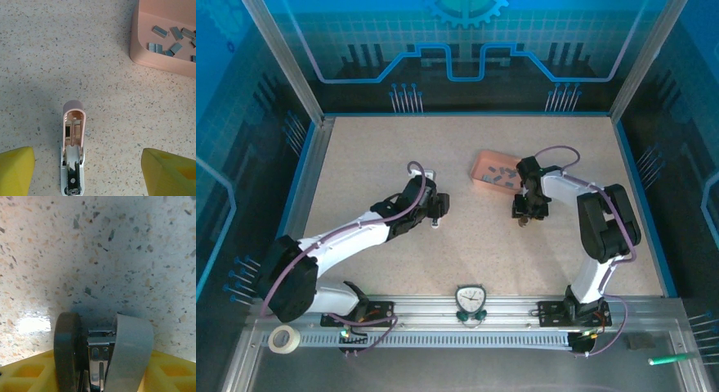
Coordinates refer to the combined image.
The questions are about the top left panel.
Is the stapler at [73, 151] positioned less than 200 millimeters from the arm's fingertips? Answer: Yep
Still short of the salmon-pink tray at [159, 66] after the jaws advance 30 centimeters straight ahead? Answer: Nope
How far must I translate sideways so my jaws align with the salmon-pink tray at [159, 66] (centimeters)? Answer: 11.3 centimeters right
